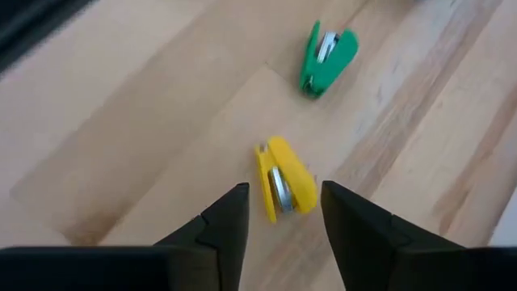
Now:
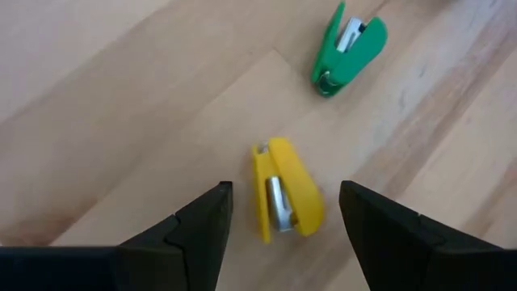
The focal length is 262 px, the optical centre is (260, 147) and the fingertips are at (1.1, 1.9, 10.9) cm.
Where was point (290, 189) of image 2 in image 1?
[288, 179]
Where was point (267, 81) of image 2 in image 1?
[263, 91]
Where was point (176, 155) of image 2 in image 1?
[195, 159]
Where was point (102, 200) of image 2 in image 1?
[140, 200]
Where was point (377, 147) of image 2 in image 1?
[361, 136]
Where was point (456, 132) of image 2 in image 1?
[430, 116]
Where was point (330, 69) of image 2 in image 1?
[313, 77]
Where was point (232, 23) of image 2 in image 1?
[227, 47]
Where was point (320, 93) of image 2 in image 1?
[307, 97]
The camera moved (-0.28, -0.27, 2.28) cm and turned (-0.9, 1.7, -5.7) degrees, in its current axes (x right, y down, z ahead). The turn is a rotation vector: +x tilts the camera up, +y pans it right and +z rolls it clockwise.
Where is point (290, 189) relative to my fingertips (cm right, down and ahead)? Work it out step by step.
In image 1: (288, 179)
Lens distortion: small, but the point shifts too little to triangulate reliably
Depth ≈ 9.0 cm
Right of the camera = (x − centre x) × depth ÷ focal length = (290 − 260) × 9.0 ÷ 262 = 1.0 cm
Down from the camera = (y − centre y) × depth ÷ focal length = (189 − 147) × 9.0 ÷ 262 = 1.4 cm
Offset = (right, down, depth) − fingertips = (1.0, 1.4, 9.0) − (1.1, 1.9, 10.9) = (-0.1, -0.5, -1.9) cm
Would the fingertips close on that exact spot? maybe
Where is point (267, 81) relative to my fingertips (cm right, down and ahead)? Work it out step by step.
In image 1: (263, 91)
Lens distortion: small
Without the rotation = (263, 91) rotated by (0.9, -1.7, 5.7) degrees = (261, 87)
Shift in x = 261 − 267 = -6 px, too small to triangulate
Depth ≈ 11.3 cm
Right of the camera = (x − centre x) × depth ÷ focal length = (267 − 260) × 11.3 ÷ 262 = 0.3 cm
Down from the camera = (y − centre y) × depth ÷ focal length = (81 − 147) × 11.3 ÷ 262 = -2.8 cm
Offset = (right, down, depth) − fingertips = (0.3, -2.8, 11.3) − (1.1, 1.9, 10.9) = (-0.8, -4.7, 0.4) cm
Would the fingertips close on that exact spot? no
